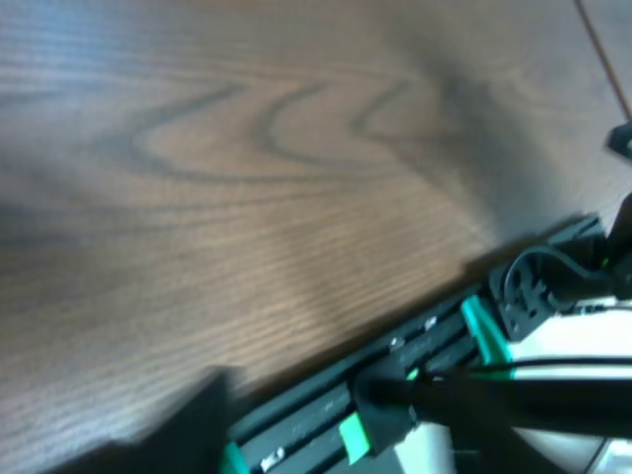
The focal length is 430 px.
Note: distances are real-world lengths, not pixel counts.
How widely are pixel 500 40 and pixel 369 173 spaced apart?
1.184 ft

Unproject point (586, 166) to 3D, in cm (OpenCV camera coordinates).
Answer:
(40.1, -10.4, 61.2)

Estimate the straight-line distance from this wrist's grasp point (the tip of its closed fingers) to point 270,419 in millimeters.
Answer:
171

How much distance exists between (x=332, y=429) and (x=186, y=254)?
0.461 ft

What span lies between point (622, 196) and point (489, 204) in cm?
37.2

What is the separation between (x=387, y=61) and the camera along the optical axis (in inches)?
16.45

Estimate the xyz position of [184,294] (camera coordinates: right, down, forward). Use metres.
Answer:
(-0.077, 0.034, 0.255)

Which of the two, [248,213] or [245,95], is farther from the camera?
[245,95]

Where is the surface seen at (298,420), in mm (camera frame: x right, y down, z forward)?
(-10, 109, 254)

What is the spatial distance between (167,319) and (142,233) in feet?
0.169

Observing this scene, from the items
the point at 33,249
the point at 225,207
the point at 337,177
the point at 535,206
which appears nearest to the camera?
the point at 33,249

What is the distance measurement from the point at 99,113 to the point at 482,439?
0.264 metres

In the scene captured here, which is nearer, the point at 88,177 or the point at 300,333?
the point at 88,177

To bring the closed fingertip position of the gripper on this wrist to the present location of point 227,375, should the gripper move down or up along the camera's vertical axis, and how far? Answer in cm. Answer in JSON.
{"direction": "down", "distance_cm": 4.9}

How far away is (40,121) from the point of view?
237mm

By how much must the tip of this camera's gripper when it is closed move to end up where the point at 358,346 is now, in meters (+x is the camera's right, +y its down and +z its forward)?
(0.027, 0.045, 0.211)

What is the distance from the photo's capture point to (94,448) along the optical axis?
21.2 centimetres

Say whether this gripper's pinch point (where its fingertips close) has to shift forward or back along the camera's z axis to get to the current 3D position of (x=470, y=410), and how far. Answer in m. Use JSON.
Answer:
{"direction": "back", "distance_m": 0.019}

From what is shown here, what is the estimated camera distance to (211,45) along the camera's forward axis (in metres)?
0.311

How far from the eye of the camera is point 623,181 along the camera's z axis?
68.0 centimetres

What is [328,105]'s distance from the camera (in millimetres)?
358

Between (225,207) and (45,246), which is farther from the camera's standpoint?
(225,207)

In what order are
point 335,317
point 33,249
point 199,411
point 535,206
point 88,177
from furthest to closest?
point 535,206 → point 335,317 → point 88,177 → point 33,249 → point 199,411

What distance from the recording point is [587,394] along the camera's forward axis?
0.170 meters

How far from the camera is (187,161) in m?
0.277

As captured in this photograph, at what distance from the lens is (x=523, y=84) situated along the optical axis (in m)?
0.567

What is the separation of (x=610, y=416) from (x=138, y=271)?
0.776 feet
